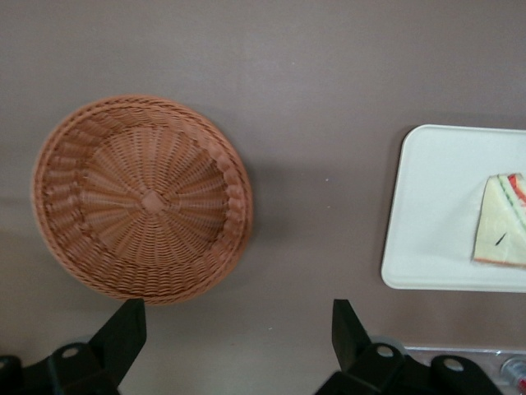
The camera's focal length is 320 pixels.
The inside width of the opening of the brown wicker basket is 27.4 centimetres.
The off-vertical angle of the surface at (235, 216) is 29°.
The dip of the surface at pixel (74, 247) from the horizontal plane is 59°.
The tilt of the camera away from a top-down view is 15°.
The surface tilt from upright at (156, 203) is 87°.
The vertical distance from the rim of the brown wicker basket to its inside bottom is 4.3 centimetres.
